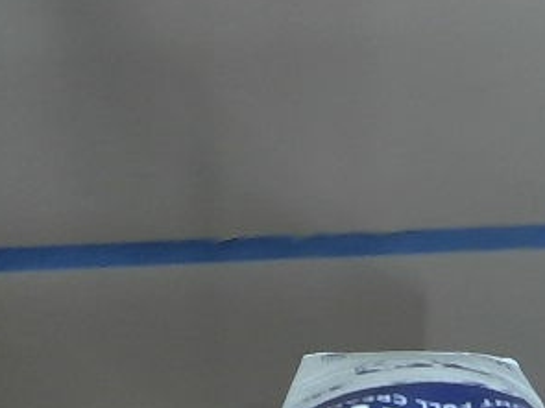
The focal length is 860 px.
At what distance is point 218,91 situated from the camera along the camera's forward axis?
0.332 m

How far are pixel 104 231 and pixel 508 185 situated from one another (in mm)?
155

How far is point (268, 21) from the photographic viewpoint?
33.0cm

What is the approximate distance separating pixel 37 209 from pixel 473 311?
0.171 m

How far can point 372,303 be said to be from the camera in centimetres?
32.7

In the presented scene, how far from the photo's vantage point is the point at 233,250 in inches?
13.08

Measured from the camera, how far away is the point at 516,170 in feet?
1.050

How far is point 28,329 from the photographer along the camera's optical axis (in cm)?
34.1

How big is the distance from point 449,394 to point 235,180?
13.5 centimetres

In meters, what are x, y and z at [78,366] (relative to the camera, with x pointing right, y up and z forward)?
(-0.073, -0.062, 0.339)

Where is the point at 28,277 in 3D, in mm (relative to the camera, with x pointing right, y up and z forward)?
(-92, -28, 341)

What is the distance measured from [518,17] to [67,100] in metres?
0.176

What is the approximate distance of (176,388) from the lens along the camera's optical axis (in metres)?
0.335

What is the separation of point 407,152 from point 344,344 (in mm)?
77

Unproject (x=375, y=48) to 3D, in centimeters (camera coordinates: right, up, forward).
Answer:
(4.0, 6.0, 32.6)

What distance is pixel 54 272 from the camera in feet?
1.115

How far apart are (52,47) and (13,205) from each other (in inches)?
2.47

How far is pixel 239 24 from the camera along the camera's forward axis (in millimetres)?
331
